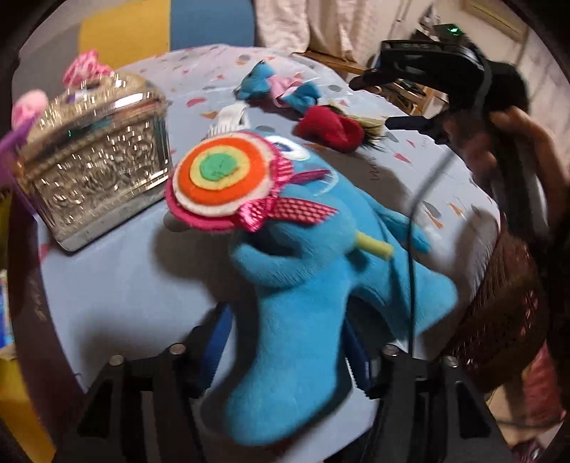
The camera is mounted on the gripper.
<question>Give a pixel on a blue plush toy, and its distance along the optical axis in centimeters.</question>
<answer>(306, 285), 10.1 cm</answer>
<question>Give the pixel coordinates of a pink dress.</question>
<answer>not in this picture</answer>
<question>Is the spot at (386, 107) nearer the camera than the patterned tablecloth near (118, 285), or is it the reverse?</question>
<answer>patterned tablecloth near (118, 285)</answer>
